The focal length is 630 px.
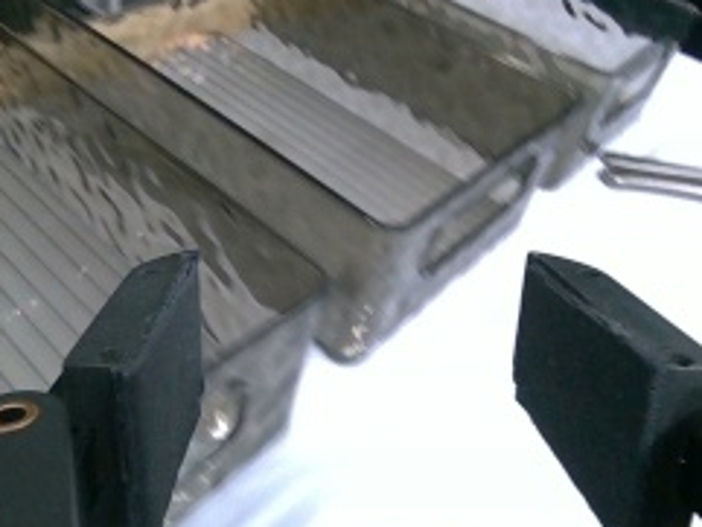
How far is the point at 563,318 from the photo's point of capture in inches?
3.45

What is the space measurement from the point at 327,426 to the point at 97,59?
7.20 inches

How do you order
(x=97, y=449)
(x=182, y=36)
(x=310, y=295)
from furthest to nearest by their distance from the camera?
(x=182, y=36) > (x=310, y=295) > (x=97, y=449)

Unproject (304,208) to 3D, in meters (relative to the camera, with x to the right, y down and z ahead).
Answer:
(-0.017, -0.020, 0.224)

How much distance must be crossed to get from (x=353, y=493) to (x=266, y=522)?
3.3 cm

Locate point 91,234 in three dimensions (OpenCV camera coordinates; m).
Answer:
(-0.118, -0.013, 0.279)

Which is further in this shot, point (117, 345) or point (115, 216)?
point (115, 216)

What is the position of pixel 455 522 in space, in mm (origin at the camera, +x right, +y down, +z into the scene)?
(36, 90, 223)

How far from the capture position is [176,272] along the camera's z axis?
9.1cm

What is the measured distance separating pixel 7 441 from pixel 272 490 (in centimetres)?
16.9

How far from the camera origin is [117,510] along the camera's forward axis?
0.07 m

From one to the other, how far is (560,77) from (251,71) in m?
0.19

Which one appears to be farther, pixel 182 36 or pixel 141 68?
pixel 182 36

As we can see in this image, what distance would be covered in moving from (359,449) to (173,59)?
0.939 ft

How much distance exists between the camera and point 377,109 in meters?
0.38

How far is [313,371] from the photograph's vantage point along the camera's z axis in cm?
25.5

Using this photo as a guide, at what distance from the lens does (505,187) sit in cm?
29.4

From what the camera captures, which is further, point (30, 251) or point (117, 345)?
point (30, 251)

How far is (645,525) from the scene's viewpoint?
0.08 m

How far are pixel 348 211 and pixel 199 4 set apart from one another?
0.27 metres

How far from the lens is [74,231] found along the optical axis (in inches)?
10.98

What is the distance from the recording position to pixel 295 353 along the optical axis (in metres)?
0.19

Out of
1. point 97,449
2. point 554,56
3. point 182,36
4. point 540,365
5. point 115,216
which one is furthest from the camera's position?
point 182,36
